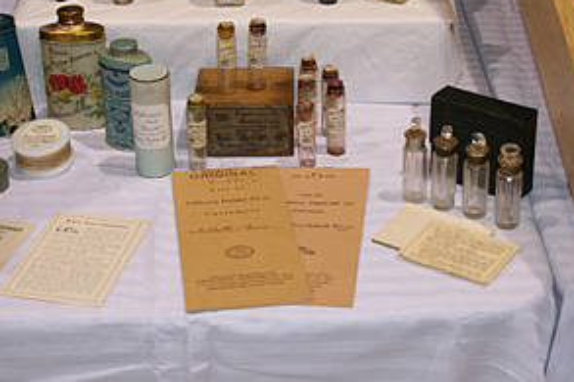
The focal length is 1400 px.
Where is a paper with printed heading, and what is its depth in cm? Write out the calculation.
Location: (77, 259)
Edge pixels: (0, 294), (149, 224)
Apparent span = sqrt((149 - 0)**2 + (294 - 224)**2) = 165 px
Physical span ~ 15.5 cm
Depth = focal length * physical span / apparent span = 1400 * 15.5 / 165 = 131.5 cm
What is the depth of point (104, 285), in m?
1.29
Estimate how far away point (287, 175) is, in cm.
143.1
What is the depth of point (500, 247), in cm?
132.6
